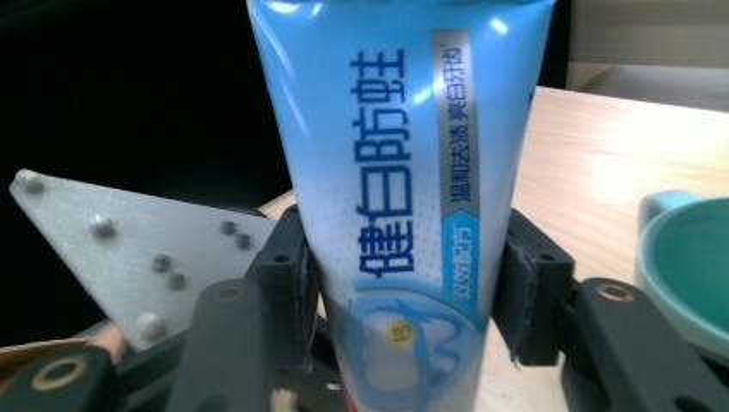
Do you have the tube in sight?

yes

